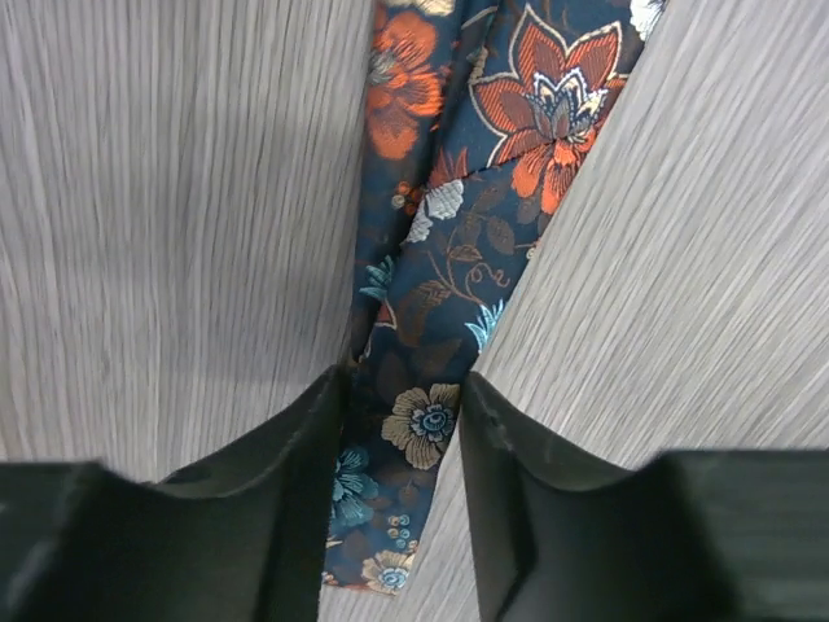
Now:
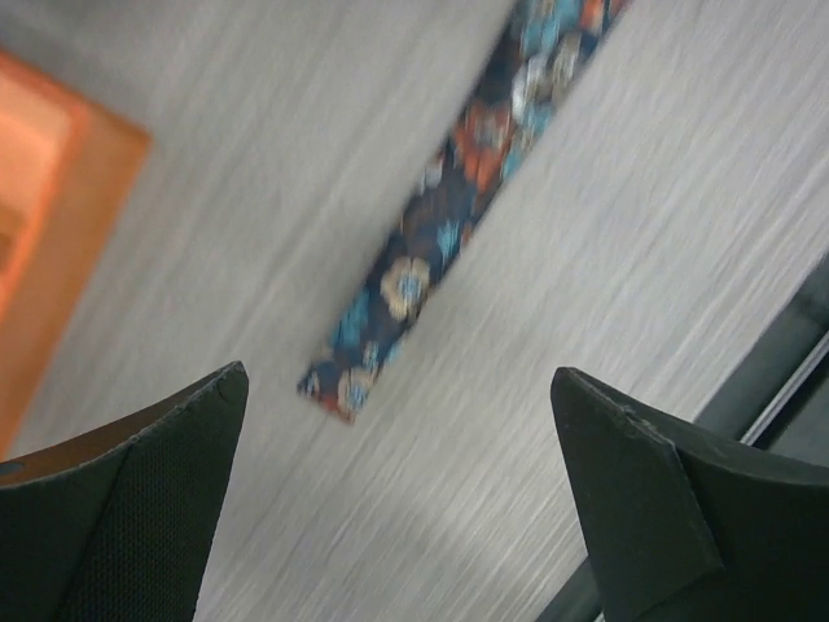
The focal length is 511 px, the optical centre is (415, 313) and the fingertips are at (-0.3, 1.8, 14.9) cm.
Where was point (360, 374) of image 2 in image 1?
[391, 554]
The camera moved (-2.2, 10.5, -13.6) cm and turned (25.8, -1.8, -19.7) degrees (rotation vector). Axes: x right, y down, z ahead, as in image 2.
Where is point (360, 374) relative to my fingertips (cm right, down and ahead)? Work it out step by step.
In image 1: (391, 554)
Lens distortion: small
Corrected for the turn = (391, 554) rotated by (-25.8, 1.8, 19.7) degrees = (237, 902)
Disparity in y = 902 - 374 = 528 px
Pixels from centre = 902 - 313 = 589 px
Depth = (focal length * move down - pixels from centre * move ahead) / disparity = (511 * 10.5 - 589 * (-13.6)) / 528 = (5365.5 - (-8010.4)) / 528 = 13375.9 / 528 = 25.3 cm
Right of the camera = (x - centre x) * depth / focal length = (360 - 415) * 25.3 / 511 = -2.7 cm
Down from the camera = (y - centre y) * depth / focal length = (374 - 313) * 25.3 / 511 = 3.0 cm
From the fingertips = (right, down, depth) - fingertips = (-2.7, 3.0, 25.3) - (-0.3, 1.8, 14.9) = (-2.4, 1.2, 10.4) cm
Between the fingers? no
